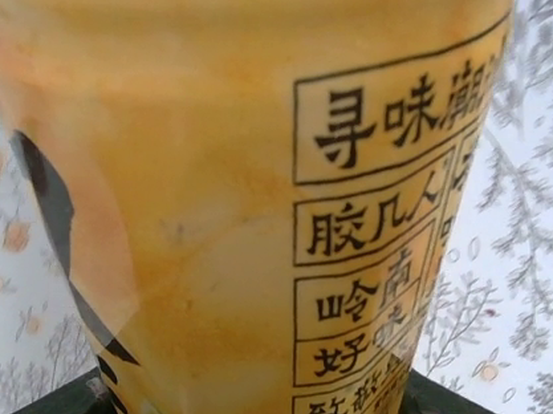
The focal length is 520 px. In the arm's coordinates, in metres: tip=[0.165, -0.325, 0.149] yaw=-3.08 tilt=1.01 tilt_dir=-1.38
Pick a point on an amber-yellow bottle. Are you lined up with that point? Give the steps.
Amber-yellow bottle: at (234, 223)
Where the gripper would land if lowered vertically: (259, 342)
Error right in the picture ≈ 0.020 m (as if seen from straight overhead; perspective puts the point's pixel left of the landing spot)
Error up in the picture ≈ 0.011 m
Picture right, in the arm's axes = (cos(yaw), sin(yaw)) = (cos(-3.08), sin(-3.08)) = (-0.998, -0.062)
Picture up, in the arm's axes = (-sin(yaw), cos(yaw)) = (0.062, -0.998)
Move = error right × picture right + error up × picture up = 0.020 × (-0.998, -0.062) + 0.011 × (0.062, -0.998) = (-0.019, -0.012) m
Target = tip + move = (0.165, -0.325) + (-0.019, -0.012) = (0.146, -0.337) m
Length of the move = √((-0.019)² + (-0.012)²) = 0.022 m
Lined up (within 0.02 m)? 0.022 ≥ 0.02, so no
